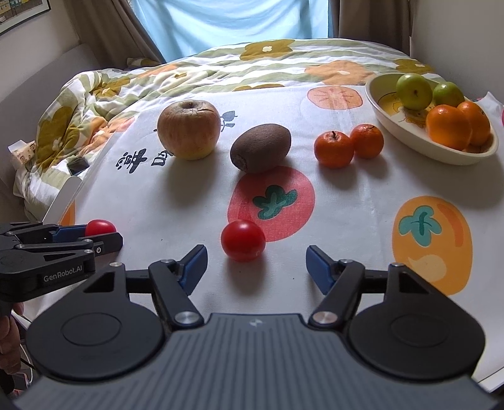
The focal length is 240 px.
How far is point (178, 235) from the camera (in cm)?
20.2
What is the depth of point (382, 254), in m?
0.158
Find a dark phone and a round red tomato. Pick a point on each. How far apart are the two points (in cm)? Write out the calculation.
Dark phone: at (76, 165), depth ≈ 68.8 cm
Round red tomato: at (242, 239), depth ≈ 16.4 cm
Gap across the image ≈ 67.3 cm
Depth gap = 68.8 - 16.4 = 52.4 cm
Straight-line distance = sqrt(gap across the image^2 + depth gap^2) = sqrt(67.3^2 + 52.4^2) = 85.3 cm
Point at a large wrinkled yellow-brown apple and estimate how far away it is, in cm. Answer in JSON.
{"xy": [188, 124], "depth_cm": 22.5}
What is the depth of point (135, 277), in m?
0.080
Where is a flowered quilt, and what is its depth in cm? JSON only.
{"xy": [97, 104], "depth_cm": 86.3}
